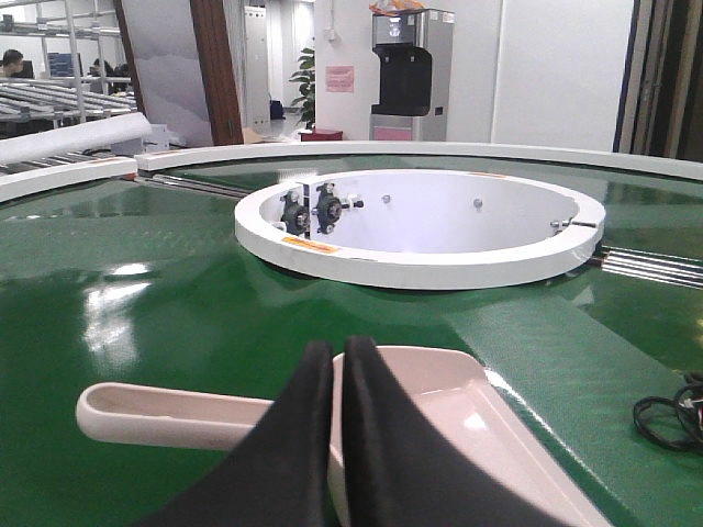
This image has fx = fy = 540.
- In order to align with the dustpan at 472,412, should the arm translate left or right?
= right
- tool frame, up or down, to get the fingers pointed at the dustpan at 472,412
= down
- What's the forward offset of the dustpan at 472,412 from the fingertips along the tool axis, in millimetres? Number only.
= 227
